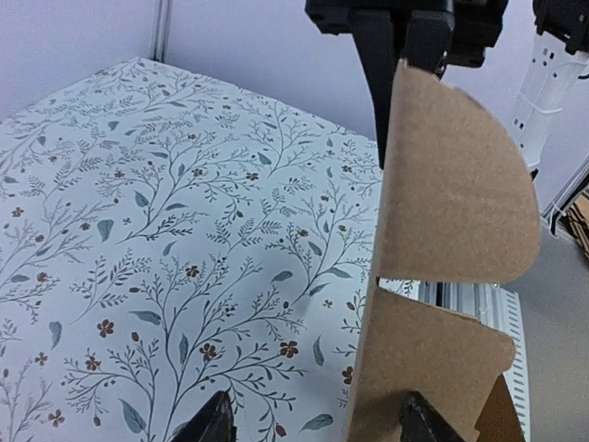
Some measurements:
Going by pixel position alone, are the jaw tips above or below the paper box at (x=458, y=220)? Below
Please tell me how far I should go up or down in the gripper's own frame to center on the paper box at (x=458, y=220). Up 0.055 meters
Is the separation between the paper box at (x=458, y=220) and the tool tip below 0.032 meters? No
